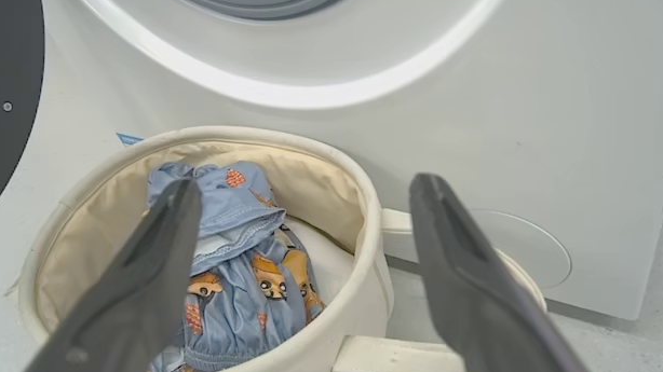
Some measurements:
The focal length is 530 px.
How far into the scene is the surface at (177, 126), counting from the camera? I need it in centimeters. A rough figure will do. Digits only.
58

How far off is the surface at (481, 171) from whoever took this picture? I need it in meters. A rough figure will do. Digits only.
0.41

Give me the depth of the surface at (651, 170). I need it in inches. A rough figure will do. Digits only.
14

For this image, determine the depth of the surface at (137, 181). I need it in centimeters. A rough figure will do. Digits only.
53

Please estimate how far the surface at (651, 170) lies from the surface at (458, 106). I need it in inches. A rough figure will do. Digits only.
5

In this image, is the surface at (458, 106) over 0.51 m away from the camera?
no

